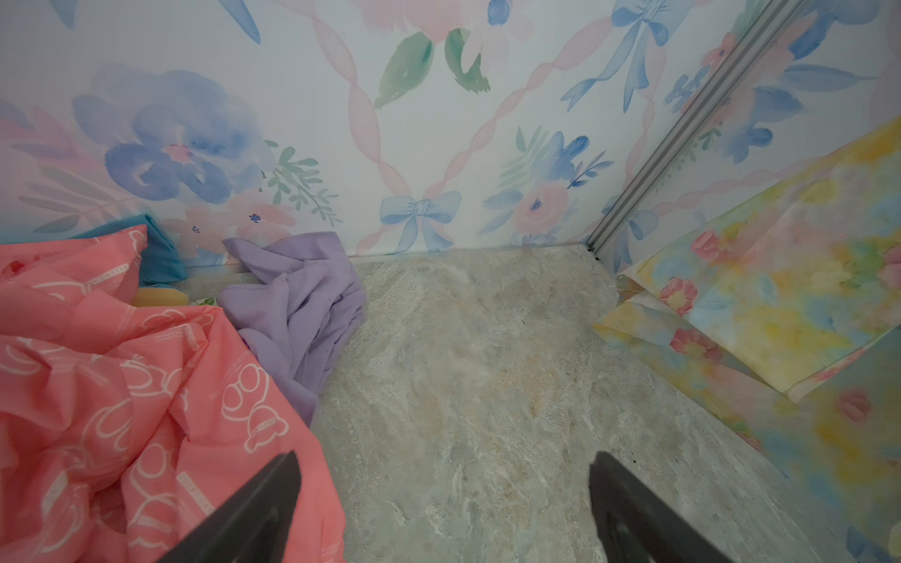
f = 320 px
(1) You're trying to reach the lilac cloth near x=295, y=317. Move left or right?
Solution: The lilac cloth near x=295, y=317 is positioned to the gripper's left.
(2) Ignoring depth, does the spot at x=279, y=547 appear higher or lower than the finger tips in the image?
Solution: The spot at x=279, y=547 is lower in the image.
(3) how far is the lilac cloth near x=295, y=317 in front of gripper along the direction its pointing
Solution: For the fingertips to be even with the lilac cloth near x=295, y=317, the arm must advance 0.217 meters.
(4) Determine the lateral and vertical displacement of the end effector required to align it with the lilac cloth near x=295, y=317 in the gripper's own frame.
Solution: Aligning the claw with the lilac cloth near x=295, y=317 in the tool frame takes 0.148 meters left and 0.082 meters down.
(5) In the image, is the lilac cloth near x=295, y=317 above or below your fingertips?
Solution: The lilac cloth near x=295, y=317 appears above the fingertips in the image.
